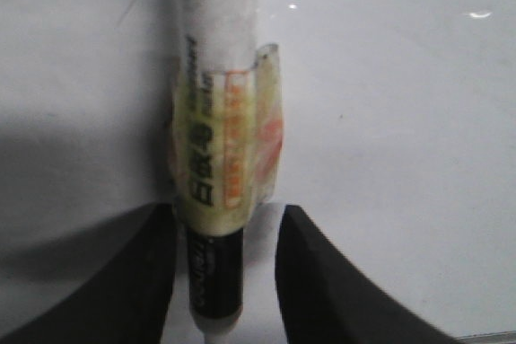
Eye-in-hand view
Find the white marker. Give the pixel, then the depth in inches.
(x=214, y=137), 3.5 inches
